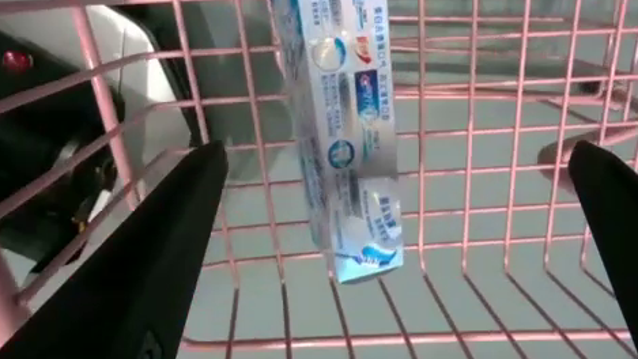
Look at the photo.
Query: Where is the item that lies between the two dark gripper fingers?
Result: It is inside the pink wire basket.
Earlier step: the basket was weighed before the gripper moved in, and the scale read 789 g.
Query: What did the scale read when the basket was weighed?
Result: 789 g
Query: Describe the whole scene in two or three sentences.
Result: Two dark gripper fingers reach into a pink wire basket that holds a long, narrow blue and white box. The floor seen through the wires is grey-green. A white and black object with a small red part is at the upper left, outside the basket.
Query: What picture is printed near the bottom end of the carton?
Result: A toothbrush
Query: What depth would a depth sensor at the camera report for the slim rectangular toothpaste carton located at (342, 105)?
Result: 16.7 centimeters, roughly.
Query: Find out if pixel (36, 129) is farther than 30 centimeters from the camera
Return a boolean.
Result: True
